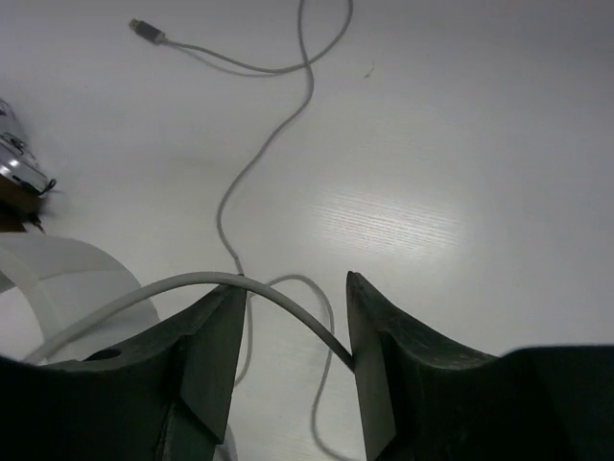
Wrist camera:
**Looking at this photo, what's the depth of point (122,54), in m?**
Approximately 0.474 m.

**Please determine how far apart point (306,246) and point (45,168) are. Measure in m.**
Approximately 0.323 m.

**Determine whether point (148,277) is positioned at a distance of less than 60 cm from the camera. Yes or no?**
Yes.

